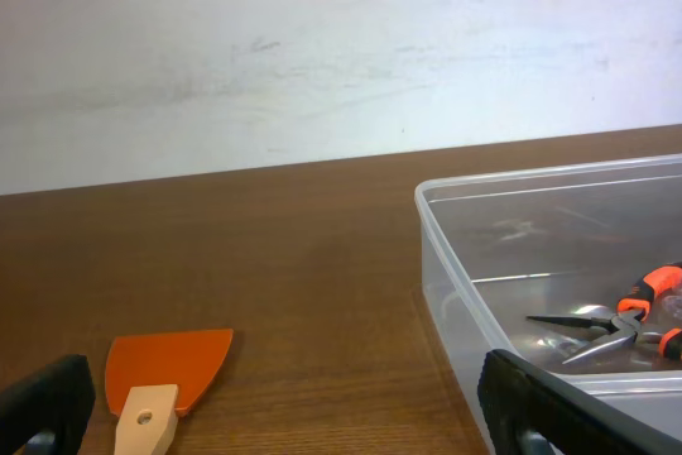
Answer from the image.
(1) remaining fingertip advance to the pliers?
A. 147 mm B. 43 mm C. 80 mm D. 23 mm
Solution: A. 147 mm
(2) Could you work out how far sideways the hand must move to line up with the pliers?
A. right by 232 mm B. left by 232 mm
Solution: A. right by 232 mm
